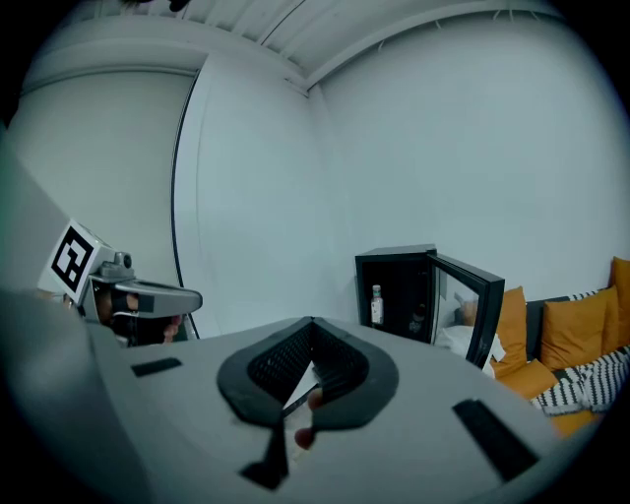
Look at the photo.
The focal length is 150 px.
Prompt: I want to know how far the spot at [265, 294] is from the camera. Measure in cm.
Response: 74.5

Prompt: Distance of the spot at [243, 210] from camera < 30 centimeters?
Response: No.

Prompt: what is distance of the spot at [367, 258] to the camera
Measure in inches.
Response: 28.2

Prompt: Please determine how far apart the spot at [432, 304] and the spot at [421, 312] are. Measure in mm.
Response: 186

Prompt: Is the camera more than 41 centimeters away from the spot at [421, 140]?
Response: Yes.

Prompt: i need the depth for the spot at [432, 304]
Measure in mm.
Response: 473

